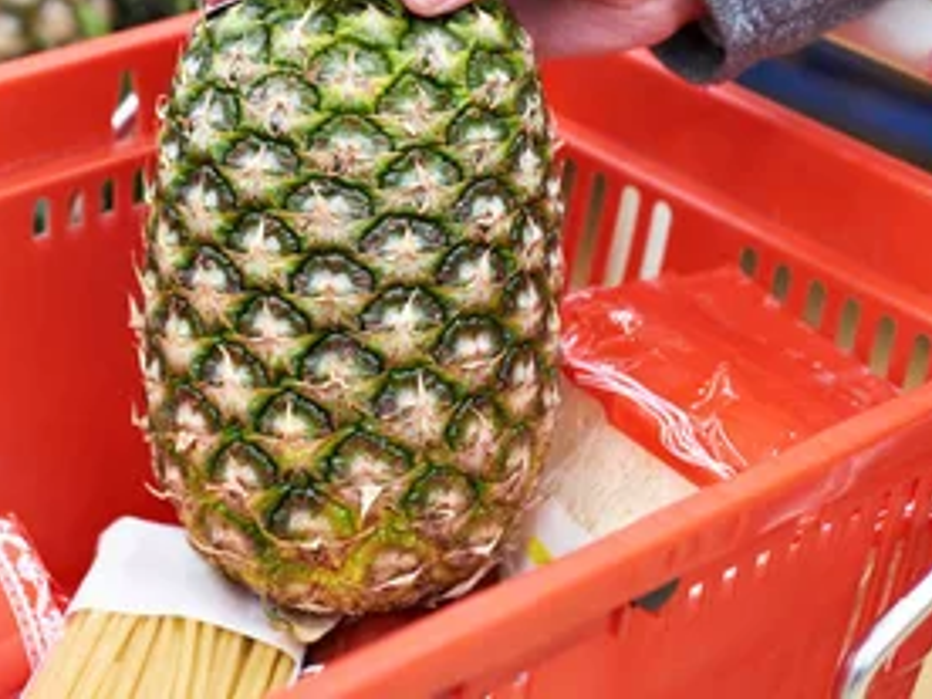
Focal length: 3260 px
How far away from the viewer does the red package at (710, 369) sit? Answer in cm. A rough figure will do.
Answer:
99 centimeters
